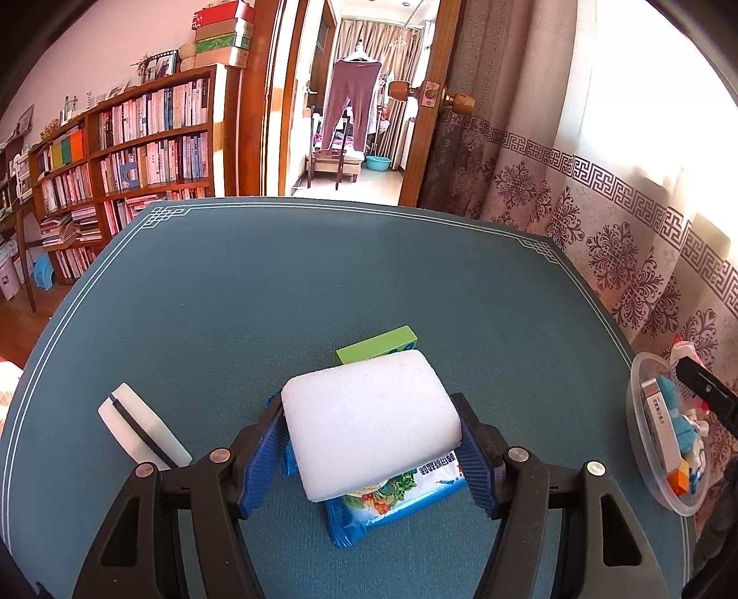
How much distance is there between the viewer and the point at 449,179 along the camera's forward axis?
2.561 feet

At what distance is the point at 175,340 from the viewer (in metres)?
0.201

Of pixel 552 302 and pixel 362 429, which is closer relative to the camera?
pixel 362 429

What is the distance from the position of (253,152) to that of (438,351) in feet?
4.284

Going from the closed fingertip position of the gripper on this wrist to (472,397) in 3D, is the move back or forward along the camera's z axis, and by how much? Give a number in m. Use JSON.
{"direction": "forward", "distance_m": 0.080}

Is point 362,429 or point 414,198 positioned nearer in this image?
point 362,429

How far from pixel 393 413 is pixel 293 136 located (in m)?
2.733

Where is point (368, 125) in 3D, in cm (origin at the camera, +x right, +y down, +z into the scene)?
(-2.3, -177.7, 208.0)

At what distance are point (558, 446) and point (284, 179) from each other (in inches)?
101.97

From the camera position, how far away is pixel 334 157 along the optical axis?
2.724 metres

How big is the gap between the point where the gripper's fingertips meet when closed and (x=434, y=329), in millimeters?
142

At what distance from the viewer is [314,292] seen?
267 millimetres

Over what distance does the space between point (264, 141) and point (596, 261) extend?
133.0 centimetres

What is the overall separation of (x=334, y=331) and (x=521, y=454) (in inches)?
7.32

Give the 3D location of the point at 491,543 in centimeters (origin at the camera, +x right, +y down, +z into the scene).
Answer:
(7.7, 14.1, 13.0)

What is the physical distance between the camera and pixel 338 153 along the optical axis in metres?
2.638

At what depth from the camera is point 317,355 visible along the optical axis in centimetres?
21.7

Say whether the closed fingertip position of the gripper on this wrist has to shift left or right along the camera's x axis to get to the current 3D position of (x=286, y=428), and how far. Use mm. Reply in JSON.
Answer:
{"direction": "left", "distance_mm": 33}

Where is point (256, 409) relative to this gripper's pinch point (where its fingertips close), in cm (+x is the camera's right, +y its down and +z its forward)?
(-7.8, 2.3, 4.6)

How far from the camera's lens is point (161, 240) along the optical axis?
0.295 m

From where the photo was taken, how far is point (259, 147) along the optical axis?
1047mm

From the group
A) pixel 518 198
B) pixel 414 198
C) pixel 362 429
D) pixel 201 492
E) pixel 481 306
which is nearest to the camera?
pixel 201 492

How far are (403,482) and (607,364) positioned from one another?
0.306 m

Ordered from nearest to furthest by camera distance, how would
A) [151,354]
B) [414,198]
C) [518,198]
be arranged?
[151,354], [414,198], [518,198]

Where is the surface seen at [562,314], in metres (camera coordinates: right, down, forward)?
(0.251, -0.014, 0.314)

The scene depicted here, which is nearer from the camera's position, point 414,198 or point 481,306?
point 481,306

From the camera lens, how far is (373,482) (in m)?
0.084
